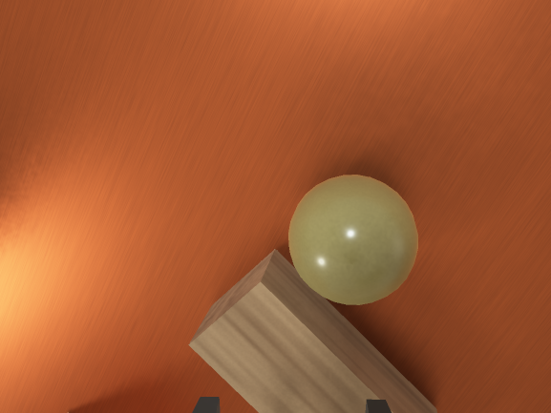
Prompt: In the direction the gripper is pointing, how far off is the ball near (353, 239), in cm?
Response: 5.5 cm

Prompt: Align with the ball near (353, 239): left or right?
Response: right

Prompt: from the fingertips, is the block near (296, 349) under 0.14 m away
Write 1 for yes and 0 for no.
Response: 1

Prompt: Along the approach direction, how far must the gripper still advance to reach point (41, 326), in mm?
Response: 103 mm

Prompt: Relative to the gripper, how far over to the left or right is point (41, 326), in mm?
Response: left 106 mm

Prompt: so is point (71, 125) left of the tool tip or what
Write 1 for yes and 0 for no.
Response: 1

